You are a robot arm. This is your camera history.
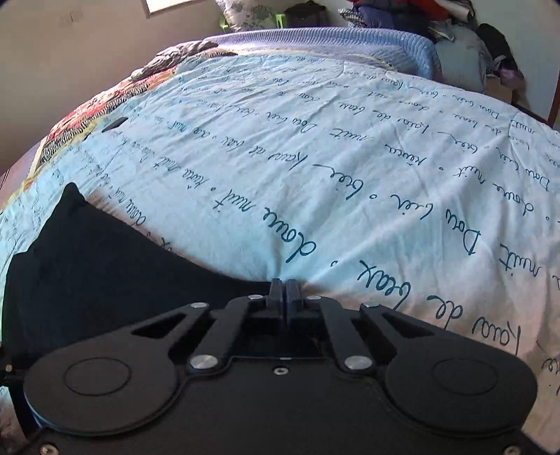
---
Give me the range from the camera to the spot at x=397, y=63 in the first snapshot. 0.596 metres
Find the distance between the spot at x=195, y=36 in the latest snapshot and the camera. 1.768 metres
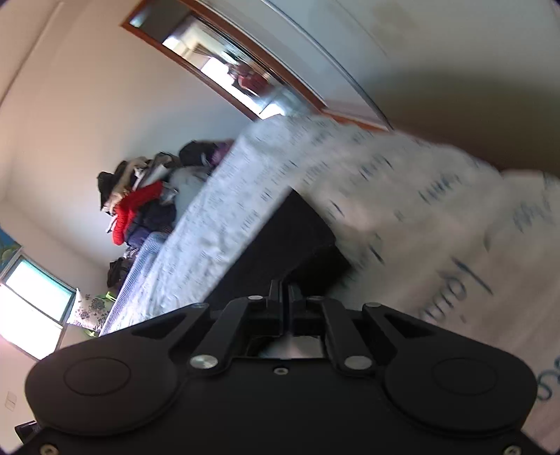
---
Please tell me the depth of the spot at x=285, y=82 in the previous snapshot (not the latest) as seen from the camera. 0.395 metres
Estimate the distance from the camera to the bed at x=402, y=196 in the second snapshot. 0.168 metres
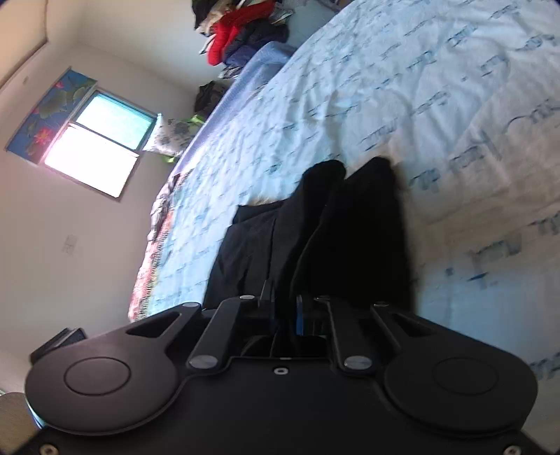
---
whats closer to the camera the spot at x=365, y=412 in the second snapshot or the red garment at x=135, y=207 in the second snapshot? the spot at x=365, y=412 in the second snapshot
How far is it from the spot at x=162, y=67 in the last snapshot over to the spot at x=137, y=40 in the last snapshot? 0.523 metres
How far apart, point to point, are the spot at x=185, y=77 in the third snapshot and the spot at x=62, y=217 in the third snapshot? 2.096 metres
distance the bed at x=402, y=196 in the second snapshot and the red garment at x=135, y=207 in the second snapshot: 2.376 metres
